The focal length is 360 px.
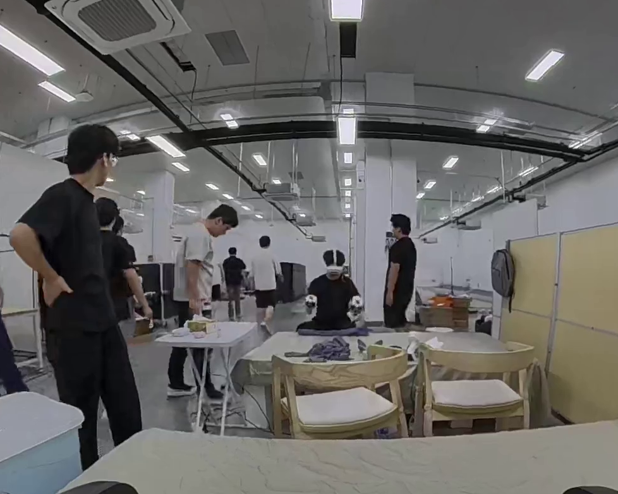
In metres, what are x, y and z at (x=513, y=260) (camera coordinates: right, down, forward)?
(1.940, 0.075, 3.066)

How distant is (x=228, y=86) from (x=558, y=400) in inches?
324.55

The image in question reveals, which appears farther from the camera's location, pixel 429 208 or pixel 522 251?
pixel 429 208

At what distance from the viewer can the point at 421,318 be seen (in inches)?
263.85

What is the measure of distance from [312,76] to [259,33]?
5.535 feet

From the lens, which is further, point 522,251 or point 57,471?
point 522,251

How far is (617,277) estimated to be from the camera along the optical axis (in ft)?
5.142

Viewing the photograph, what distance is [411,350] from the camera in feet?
7.099

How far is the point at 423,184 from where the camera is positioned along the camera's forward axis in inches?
317.22

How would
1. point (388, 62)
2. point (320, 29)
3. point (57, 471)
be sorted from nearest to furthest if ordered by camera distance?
point (57, 471) → point (320, 29) → point (388, 62)

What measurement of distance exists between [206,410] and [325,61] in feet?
22.051

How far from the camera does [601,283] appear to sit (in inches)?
67.74

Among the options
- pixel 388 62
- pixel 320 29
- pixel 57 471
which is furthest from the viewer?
pixel 388 62

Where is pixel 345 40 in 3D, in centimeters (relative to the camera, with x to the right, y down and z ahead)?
(56.6, -383.1, 597.4)

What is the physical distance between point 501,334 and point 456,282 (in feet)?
14.506

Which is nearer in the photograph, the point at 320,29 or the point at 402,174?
the point at 320,29

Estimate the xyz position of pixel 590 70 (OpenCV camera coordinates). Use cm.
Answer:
(524.4, -378.3, 509.5)

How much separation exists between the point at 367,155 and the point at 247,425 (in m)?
5.983

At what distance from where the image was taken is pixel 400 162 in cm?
700.8

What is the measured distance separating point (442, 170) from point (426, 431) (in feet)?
24.609

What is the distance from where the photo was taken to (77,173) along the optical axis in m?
1.379

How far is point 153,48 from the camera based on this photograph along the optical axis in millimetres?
6066

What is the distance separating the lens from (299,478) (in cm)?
83.5
